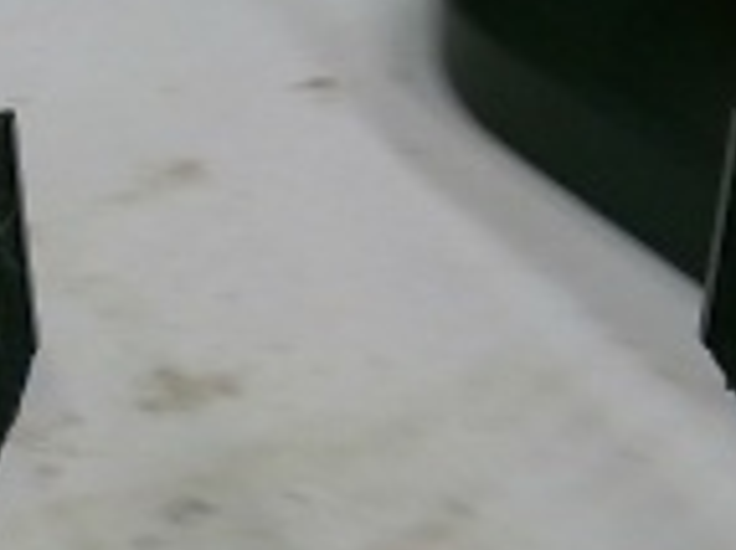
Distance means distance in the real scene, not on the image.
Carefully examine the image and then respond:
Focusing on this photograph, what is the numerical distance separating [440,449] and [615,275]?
6.4cm

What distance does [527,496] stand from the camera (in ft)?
0.705

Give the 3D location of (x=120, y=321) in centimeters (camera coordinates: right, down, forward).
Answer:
(-5.6, 1.0, 25.0)

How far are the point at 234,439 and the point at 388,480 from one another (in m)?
0.032

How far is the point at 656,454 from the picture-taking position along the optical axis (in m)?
0.221

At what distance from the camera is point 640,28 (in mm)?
330

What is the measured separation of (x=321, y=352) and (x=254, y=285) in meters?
0.027

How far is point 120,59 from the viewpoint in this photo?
0.331 m

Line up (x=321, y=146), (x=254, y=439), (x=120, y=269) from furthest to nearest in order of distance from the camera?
1. (x=321, y=146)
2. (x=120, y=269)
3. (x=254, y=439)

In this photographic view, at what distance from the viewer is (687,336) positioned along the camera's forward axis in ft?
0.797

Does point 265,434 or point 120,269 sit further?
point 120,269

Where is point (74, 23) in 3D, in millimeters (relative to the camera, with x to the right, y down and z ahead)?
(-94, -80, 349)

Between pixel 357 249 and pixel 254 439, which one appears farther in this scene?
pixel 357 249

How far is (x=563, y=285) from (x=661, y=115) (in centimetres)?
7.1

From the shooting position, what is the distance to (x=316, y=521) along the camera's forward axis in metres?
0.211

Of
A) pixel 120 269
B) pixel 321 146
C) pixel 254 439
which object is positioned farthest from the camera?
pixel 321 146

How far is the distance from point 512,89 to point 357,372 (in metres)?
0.086

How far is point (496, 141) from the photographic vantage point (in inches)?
11.59

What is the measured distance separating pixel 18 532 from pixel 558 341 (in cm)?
11.7

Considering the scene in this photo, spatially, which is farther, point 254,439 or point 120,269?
point 120,269

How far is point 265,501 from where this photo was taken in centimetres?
21.4

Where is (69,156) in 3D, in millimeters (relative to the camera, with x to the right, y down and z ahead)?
(-81, -32, 296)

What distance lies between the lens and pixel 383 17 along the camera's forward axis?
343 millimetres
